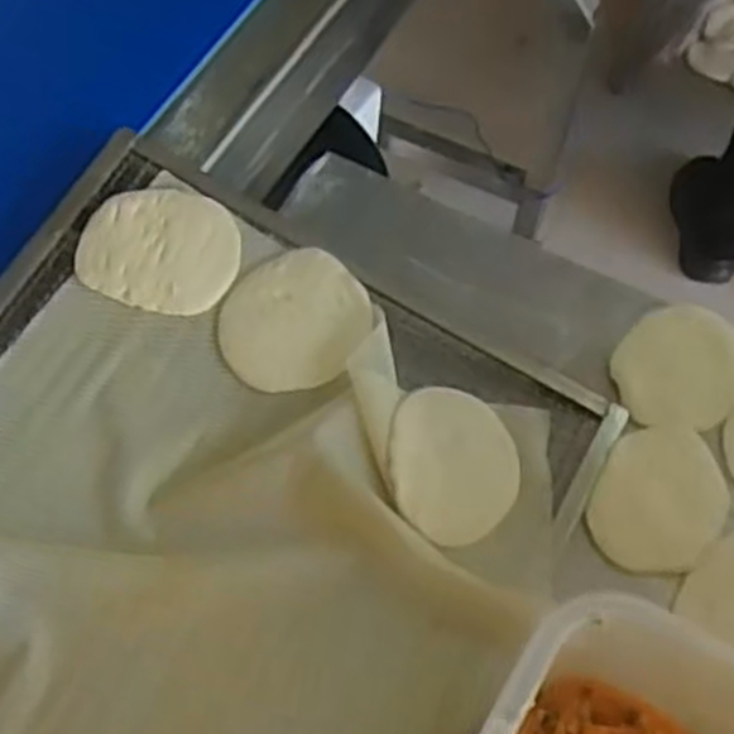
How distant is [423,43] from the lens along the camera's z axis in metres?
1.487

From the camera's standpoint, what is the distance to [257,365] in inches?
25.33

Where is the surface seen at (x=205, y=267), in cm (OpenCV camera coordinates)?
(-10.6, -6.5, 65.6)

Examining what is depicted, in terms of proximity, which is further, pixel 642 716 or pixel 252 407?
pixel 252 407

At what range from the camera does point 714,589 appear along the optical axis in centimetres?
63.0

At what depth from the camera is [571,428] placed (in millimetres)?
673

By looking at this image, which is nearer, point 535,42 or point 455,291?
point 455,291

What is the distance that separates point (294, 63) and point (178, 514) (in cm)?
36.7

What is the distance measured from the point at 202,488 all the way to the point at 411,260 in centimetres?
21.9

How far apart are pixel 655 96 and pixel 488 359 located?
1325 millimetres

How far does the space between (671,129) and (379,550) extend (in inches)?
57.51

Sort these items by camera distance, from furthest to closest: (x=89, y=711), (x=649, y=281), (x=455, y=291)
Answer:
(x=649, y=281) > (x=455, y=291) > (x=89, y=711)

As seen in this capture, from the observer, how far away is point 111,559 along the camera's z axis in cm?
57.8

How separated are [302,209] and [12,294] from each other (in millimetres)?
222

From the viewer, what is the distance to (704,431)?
0.678 m

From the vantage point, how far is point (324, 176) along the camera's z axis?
30.11 inches

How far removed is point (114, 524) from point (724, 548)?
0.383 metres

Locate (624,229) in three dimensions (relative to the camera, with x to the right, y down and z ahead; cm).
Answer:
(43.8, -23.3, 176.4)

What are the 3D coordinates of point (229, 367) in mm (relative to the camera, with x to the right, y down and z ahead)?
(-89, 0, 640)

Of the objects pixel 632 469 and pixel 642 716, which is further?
pixel 632 469

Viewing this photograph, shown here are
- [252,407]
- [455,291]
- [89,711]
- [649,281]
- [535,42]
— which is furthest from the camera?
[649,281]

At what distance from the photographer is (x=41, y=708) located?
53.6 centimetres

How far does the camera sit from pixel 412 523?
0.610 m
